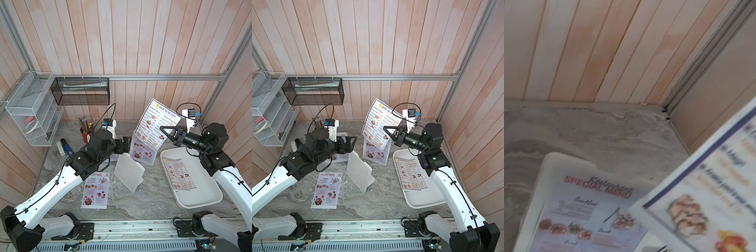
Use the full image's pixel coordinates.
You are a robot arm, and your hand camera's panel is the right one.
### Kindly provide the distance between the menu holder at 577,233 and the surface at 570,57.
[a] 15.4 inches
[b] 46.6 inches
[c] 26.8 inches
[a]

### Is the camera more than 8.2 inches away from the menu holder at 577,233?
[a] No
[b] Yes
[b]

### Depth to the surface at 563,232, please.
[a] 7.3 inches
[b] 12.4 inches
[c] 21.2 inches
[b]

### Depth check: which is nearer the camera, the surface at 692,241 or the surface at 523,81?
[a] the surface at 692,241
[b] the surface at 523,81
[a]

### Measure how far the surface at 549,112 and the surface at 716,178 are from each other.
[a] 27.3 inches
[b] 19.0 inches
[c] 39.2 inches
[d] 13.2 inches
[b]

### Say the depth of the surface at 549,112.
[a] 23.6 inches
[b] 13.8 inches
[a]

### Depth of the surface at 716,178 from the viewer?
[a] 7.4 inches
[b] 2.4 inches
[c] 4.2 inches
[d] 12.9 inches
[a]

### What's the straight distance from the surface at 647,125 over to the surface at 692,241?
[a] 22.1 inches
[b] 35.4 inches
[a]

